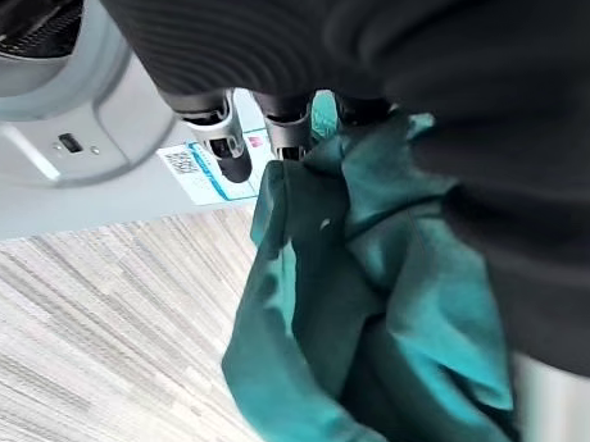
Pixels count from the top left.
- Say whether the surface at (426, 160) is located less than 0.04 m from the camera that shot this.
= no
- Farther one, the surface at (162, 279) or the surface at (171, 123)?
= surface at (162, 279)
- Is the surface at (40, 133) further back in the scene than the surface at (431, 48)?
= yes
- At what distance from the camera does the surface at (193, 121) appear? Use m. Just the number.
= 0.133
